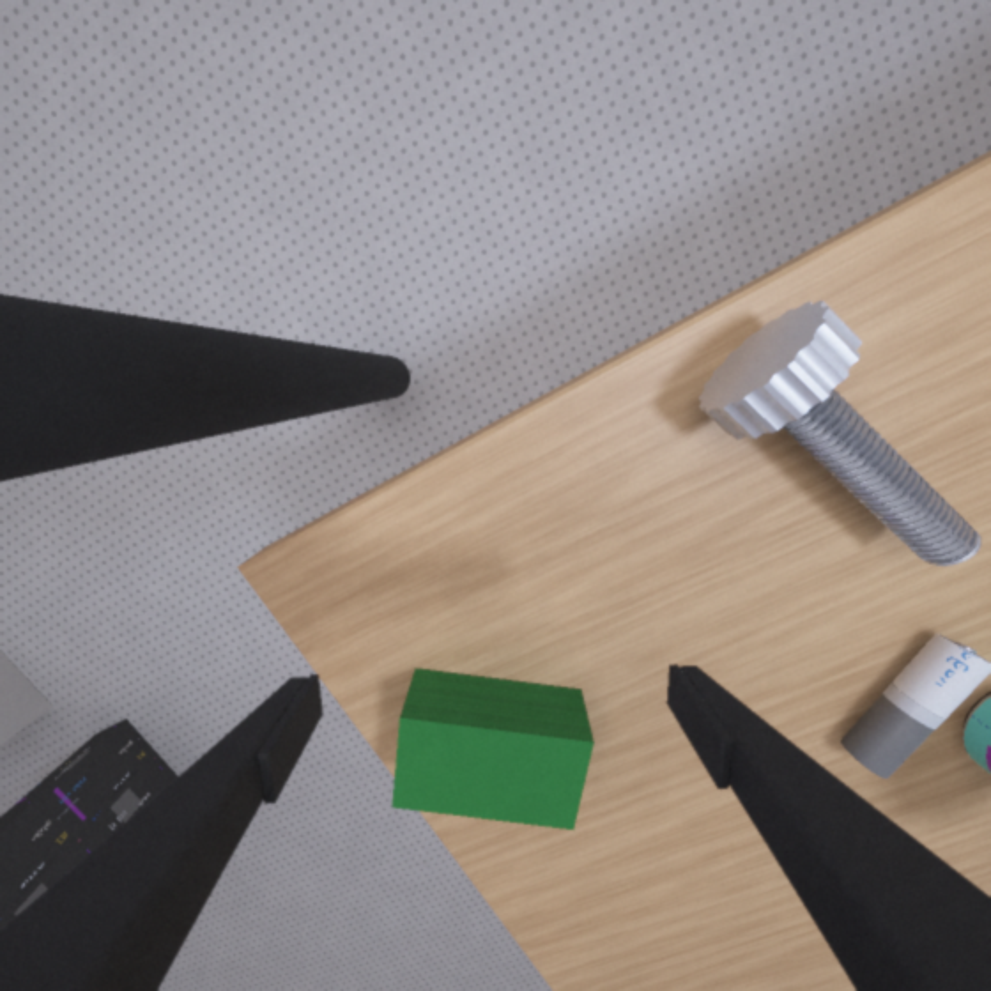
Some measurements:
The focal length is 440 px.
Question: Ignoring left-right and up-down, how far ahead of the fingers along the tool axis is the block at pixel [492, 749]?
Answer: 7.1 cm

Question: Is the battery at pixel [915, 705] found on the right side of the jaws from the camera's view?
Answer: yes

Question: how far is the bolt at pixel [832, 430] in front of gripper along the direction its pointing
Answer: 5.8 cm

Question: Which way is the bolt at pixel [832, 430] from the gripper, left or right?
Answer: right

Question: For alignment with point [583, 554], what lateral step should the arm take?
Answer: 4.2 cm to the right

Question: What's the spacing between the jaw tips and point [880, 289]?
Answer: 20.5 cm

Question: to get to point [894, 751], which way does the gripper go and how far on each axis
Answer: 18.5 cm to the right, 8.9 cm down, 7.7 cm forward

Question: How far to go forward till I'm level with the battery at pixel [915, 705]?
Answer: 7.9 cm

